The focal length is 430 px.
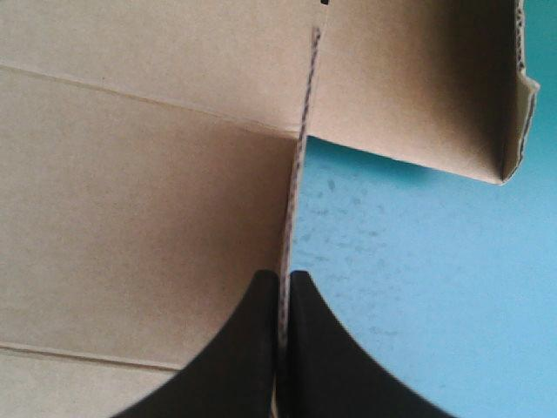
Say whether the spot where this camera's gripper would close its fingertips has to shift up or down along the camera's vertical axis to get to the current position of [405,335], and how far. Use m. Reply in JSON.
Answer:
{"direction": "down", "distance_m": 0.045}

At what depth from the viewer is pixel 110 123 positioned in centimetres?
18.3

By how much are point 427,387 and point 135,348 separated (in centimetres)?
15.3

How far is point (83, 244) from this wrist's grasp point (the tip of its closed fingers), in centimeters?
9.9

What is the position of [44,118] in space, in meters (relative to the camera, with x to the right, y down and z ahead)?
(-0.095, -0.028, 0.176)

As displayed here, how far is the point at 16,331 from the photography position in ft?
0.562

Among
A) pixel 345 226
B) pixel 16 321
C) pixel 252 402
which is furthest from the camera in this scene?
pixel 345 226

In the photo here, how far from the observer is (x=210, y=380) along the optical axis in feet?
0.226

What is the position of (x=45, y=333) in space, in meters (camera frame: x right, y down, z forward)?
(-0.093, 0.058, 0.174)

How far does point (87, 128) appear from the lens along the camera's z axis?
0.593 ft

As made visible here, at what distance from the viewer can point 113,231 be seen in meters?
0.182

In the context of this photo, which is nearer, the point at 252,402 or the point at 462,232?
the point at 252,402

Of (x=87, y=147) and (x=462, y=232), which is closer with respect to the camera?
(x=87, y=147)

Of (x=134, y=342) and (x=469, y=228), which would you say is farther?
(x=469, y=228)

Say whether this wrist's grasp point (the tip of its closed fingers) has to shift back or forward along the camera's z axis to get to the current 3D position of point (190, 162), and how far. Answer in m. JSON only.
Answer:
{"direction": "forward", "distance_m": 0.069}

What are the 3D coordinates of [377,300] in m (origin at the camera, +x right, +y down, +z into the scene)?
(0.051, 0.057, 0.221)

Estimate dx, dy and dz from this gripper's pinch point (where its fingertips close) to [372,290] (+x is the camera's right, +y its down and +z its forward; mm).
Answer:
(47, 20, 98)

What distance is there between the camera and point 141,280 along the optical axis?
0.605 feet

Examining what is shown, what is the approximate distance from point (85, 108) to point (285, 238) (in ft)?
0.337

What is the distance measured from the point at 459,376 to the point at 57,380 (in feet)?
0.645

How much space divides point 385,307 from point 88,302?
141 mm

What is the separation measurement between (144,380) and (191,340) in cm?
2.5

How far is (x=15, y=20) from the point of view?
0.175 meters

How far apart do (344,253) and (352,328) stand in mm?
38

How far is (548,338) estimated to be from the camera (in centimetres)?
25.4

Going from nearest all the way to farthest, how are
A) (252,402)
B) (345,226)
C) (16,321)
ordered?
1. (252,402)
2. (16,321)
3. (345,226)

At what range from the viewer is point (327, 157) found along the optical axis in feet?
0.706
